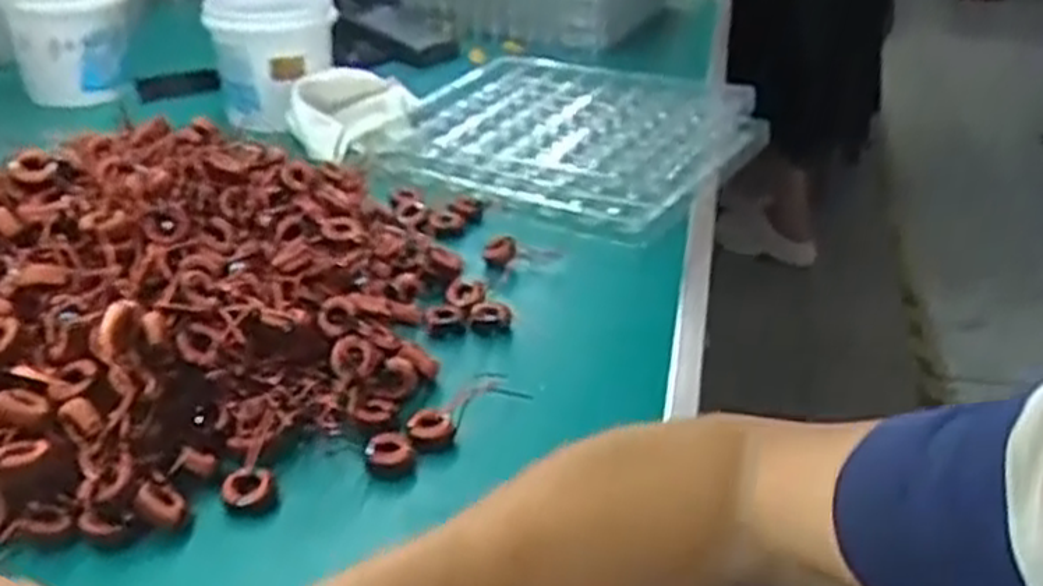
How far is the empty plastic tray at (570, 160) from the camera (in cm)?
100.0
